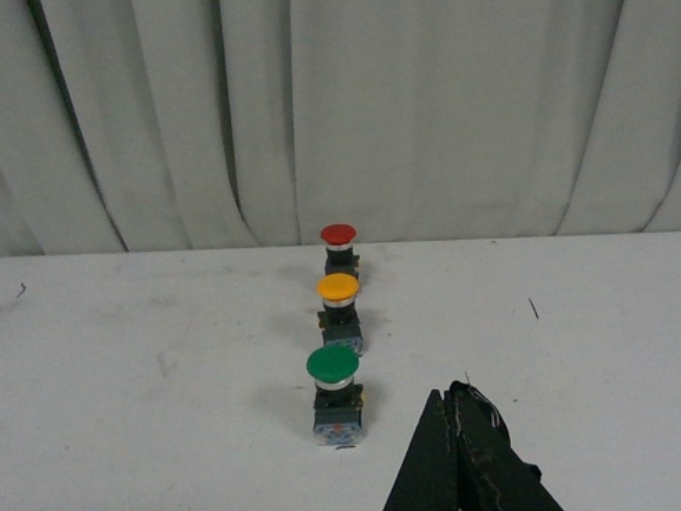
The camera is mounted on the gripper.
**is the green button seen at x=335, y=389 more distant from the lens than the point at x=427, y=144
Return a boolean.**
False

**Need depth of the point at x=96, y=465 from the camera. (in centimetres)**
43.3 cm.

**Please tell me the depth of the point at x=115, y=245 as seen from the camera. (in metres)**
0.737 m.

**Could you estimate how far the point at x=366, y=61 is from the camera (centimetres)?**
57.8 cm.

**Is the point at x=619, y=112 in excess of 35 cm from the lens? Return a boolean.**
True

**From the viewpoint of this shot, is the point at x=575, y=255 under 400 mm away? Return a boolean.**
False

